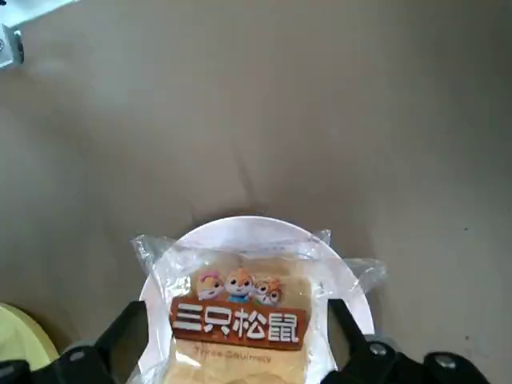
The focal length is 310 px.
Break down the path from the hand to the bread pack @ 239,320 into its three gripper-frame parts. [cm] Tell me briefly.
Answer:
The move is 0.1 centimeters left, 1.3 centimeters down and 0.5 centimeters forward.
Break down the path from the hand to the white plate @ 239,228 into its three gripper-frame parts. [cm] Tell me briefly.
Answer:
The move is 0.6 centimeters left, 1.6 centimeters up and 9.6 centimeters forward.
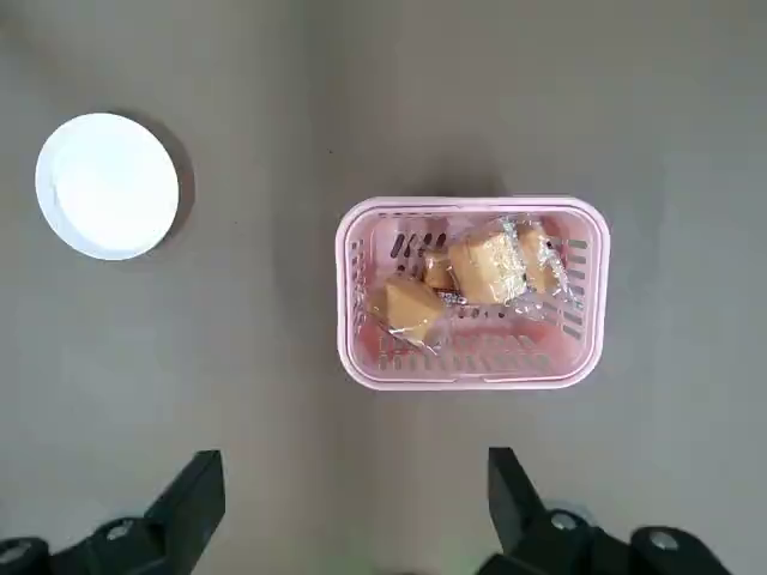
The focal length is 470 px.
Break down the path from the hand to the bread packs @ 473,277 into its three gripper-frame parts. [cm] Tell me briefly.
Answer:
The move is 10.7 centimeters right, 2.6 centimeters up and 37.2 centimeters forward.
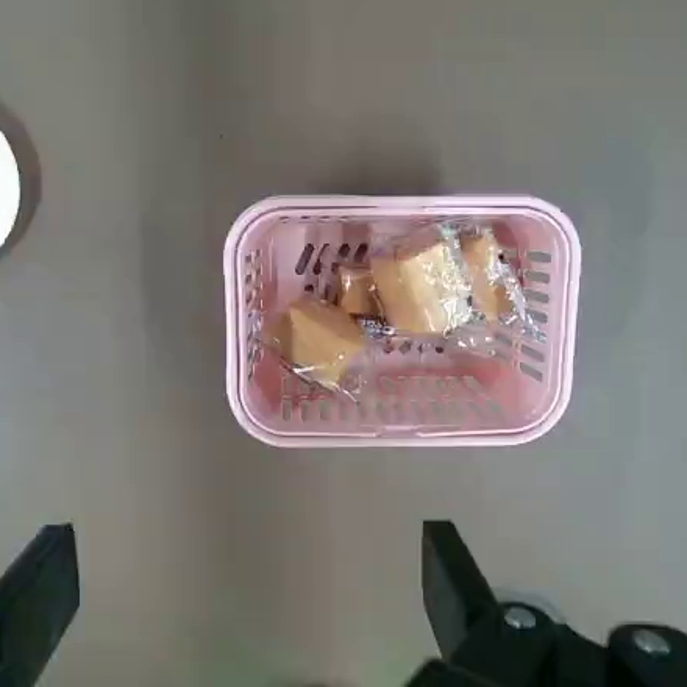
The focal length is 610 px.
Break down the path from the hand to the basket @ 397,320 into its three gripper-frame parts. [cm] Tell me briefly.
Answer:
The move is 10.7 centimeters right, 0.3 centimeters up and 39.9 centimeters forward.
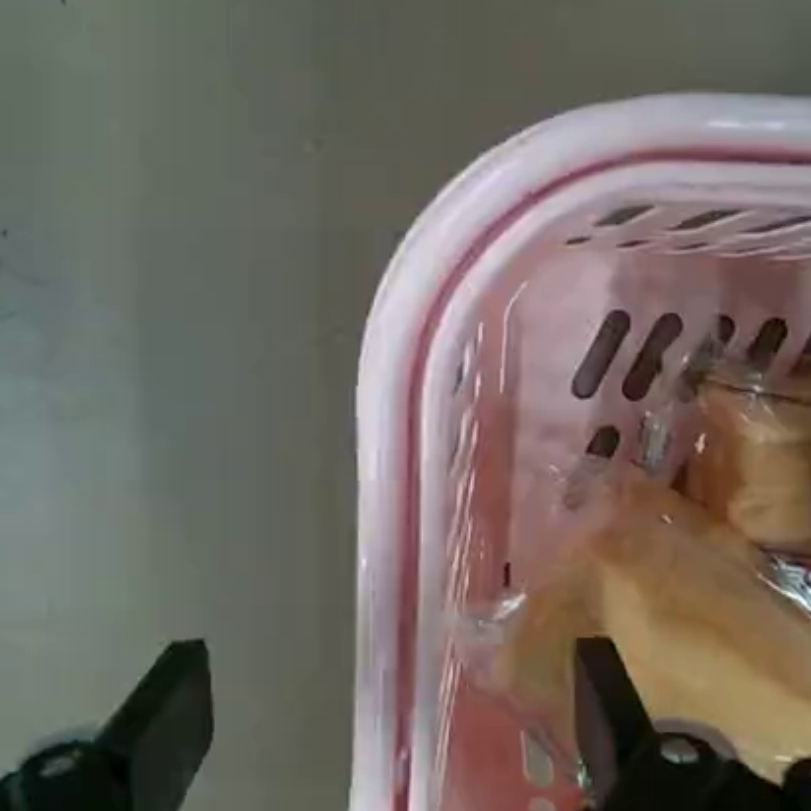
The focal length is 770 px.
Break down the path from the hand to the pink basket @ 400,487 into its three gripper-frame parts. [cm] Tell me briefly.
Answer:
The move is 0.3 centimeters right, 4.3 centimeters up and 3.1 centimeters back.
